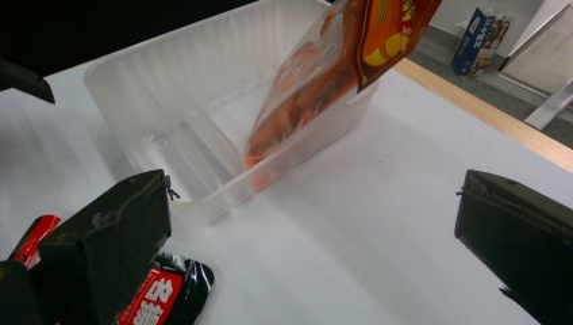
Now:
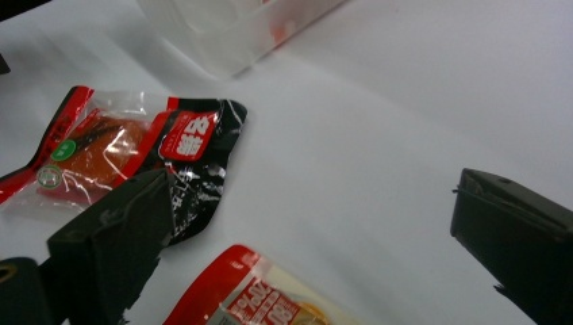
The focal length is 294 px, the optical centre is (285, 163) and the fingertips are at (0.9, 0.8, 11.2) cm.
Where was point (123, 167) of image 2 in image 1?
out of view
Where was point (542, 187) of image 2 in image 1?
out of view
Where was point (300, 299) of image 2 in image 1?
out of view
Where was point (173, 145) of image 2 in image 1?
[131, 314]
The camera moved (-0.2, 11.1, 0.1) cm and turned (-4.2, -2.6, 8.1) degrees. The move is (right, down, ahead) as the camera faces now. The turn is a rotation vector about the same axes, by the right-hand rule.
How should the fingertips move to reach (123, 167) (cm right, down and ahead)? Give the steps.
In image 1: out of view, so can't triangulate
Estimated depth ≈ 19.3 cm
Right of the camera = (x − centre x) × depth ÷ focal length = (123 − 285) × 19.3 ÷ 294 = -10.6 cm
Down from the camera = (y − centre y) × depth ÷ focal length = (167 − 163) × 19.3 ÷ 294 = 0.3 cm
From the fingertips = (right, down, depth) − fingertips = (-10.6, 0.3, 19.3) − (0.9, 0.8, 11.2) = (-11.5, -0.5, 8.1) cm
Is that point where the fingertips would close? no
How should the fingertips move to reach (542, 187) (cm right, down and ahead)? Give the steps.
In image 1: out of view, so can't triangulate
Estimated depth ≈ 17.1 cm
Right of the camera ≈ 15.1 cm
Down from the camera ≈ 1.4 cm
From the fingertips = (right, down, depth) − fingertips = (15.1, 1.4, 17.1) − (0.9, 0.8, 11.2) = (14.2, 0.6, 5.9) cm
Is that point where the fingertips would close? no
